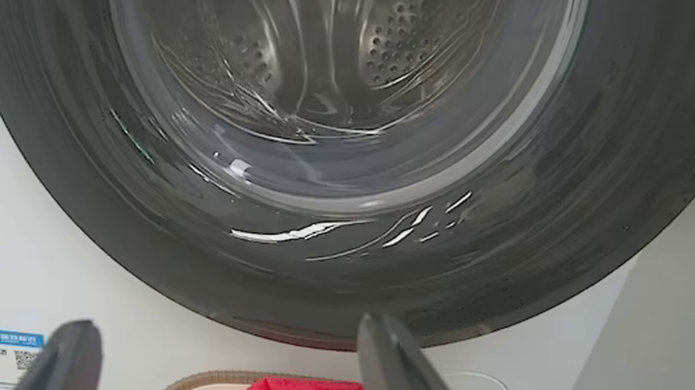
1. Checking: how far is pixel (x=451, y=116) from pixel (x=451, y=328)? Report lengths in m.
Approximately 0.172 metres
2. How far is pixel (x=394, y=100) from where the picture was taken? Report lengths in m.
Approximately 0.555 metres
3. Taking depth into account, what's the distance between pixel (x=363, y=247) and pixel (x=324, y=170)? Report lengths in m.
Approximately 0.074 metres
4. the camera and pixel (x=451, y=116) more than 0.36 metres apart?
Yes
5. Pixel (x=394, y=100) to pixel (x=356, y=285), how far? Report lengths in m.
Approximately 0.157 metres
6. In this image, is pixel (x=363, y=247) over 1 metre away from the camera?
No
